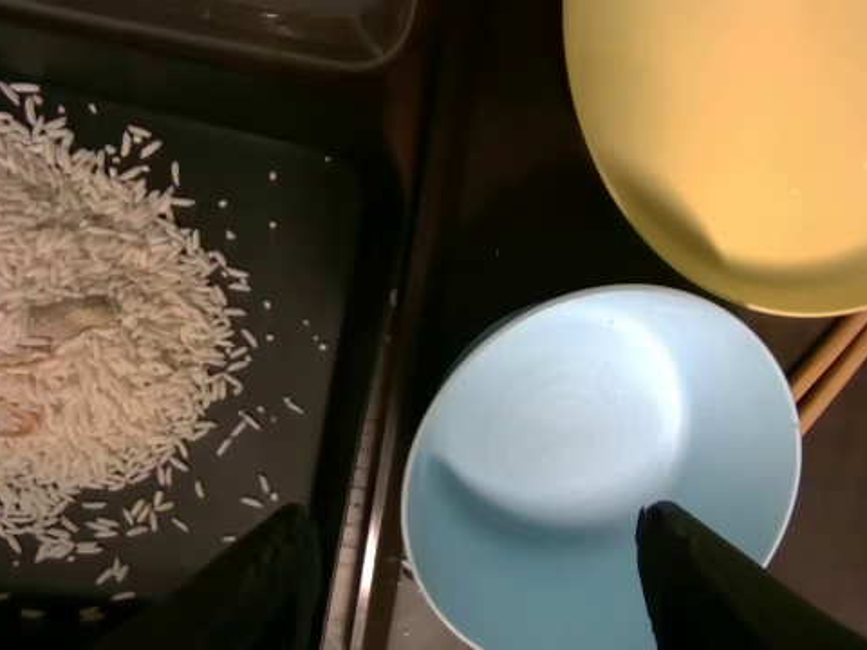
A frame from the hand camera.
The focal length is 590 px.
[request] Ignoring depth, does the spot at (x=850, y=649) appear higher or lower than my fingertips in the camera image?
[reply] The spot at (x=850, y=649) is lower in the camera image.
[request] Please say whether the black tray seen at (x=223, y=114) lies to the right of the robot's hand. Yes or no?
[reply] no
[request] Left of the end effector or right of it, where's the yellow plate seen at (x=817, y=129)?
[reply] From what I can see, right.
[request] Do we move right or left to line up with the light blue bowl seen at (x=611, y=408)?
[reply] Right, that's it.
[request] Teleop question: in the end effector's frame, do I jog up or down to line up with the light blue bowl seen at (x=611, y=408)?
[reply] You'd move down.
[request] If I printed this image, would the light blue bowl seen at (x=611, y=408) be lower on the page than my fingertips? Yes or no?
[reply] No.
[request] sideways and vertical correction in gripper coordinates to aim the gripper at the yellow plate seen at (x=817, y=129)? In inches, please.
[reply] Move 4.7 in to the right and 1.8 in up.
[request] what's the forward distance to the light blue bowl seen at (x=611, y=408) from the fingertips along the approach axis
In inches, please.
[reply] Still 4.1 in.
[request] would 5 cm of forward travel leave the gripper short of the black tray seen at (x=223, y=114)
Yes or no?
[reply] yes
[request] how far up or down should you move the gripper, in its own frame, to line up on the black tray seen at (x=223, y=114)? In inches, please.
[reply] The up/down move of the end effector in its own frame that lines it up with the black tray seen at (x=223, y=114) is 2.1 in up.
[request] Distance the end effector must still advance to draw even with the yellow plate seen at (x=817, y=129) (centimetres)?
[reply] 14.2 cm or so.
